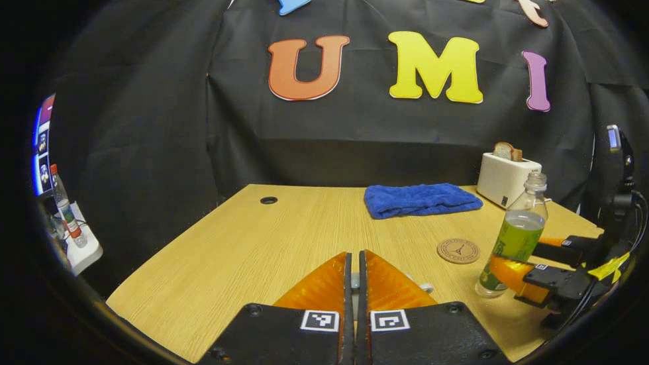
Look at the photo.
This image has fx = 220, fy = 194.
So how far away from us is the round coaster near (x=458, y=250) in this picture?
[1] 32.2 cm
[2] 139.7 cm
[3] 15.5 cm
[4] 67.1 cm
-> 1
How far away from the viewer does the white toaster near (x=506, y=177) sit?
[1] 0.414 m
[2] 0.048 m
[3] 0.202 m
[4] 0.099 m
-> 1
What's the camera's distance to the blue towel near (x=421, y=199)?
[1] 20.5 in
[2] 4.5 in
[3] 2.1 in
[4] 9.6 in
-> 1
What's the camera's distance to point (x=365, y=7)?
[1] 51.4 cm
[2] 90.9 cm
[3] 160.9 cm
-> 1
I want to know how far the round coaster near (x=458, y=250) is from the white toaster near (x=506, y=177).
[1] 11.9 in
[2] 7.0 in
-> 1
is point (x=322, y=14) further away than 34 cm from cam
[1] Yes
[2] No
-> 1
